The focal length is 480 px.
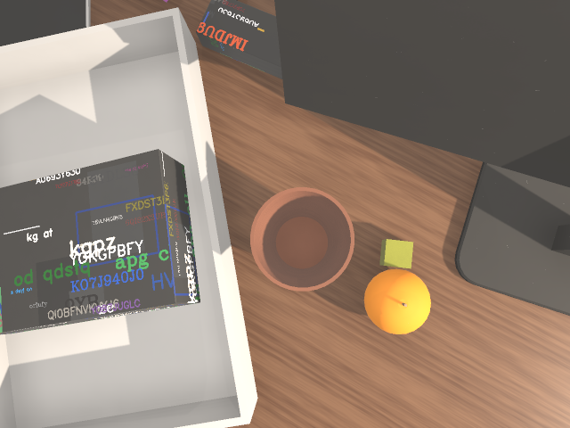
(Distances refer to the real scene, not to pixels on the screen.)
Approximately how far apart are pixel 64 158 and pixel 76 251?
14.1 centimetres

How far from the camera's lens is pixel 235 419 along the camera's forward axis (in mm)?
410

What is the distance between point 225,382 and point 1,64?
1.280 ft

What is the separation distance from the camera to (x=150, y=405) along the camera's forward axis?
1.586ft

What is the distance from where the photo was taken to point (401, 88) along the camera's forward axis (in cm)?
27.6

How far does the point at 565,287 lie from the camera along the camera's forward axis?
0.47m

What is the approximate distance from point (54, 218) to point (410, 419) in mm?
390

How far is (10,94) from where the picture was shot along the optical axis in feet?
1.70

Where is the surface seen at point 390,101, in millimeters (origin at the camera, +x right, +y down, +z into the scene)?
(65, -70, 300)

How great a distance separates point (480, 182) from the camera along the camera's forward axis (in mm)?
486

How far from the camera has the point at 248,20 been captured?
484mm

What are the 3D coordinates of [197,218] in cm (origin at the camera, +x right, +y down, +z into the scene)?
(-9.2, 0.4, 49.9)

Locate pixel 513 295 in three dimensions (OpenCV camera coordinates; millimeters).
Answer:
(220, 79, 476)

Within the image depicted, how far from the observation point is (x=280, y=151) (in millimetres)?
505

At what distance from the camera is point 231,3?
48.6 centimetres

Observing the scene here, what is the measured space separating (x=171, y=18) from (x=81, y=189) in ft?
0.59
